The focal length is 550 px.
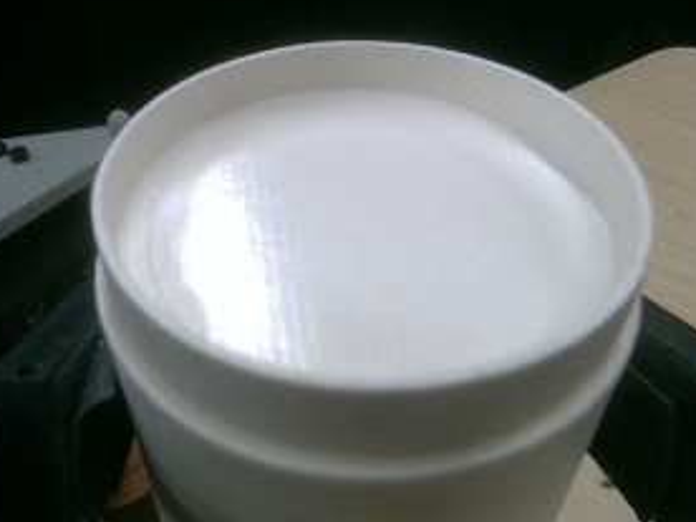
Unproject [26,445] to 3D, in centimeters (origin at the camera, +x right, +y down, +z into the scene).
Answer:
(-3.8, 2.2, 6.1)

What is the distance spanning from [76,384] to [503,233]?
0.054m

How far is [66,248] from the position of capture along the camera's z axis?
12.5 cm

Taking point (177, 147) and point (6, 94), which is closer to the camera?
point (177, 147)

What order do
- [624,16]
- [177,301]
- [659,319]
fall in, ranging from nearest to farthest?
[177,301] → [659,319] → [624,16]

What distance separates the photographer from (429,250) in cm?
5.9

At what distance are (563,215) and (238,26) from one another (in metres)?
0.770

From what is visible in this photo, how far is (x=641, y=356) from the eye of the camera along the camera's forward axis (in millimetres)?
78

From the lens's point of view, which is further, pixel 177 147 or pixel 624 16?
pixel 624 16

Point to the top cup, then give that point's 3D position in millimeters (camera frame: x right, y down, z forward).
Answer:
(366,235), at (2, -3, 60)

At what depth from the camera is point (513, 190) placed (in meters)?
0.065

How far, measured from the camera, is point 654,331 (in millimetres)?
78

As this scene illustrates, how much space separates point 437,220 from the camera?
6.2cm

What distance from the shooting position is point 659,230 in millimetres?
343

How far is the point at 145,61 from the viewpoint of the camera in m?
0.701

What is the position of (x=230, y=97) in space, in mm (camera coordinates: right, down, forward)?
(-15, -22, 71)

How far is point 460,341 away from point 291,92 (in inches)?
1.67

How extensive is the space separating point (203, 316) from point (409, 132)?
3.6 centimetres
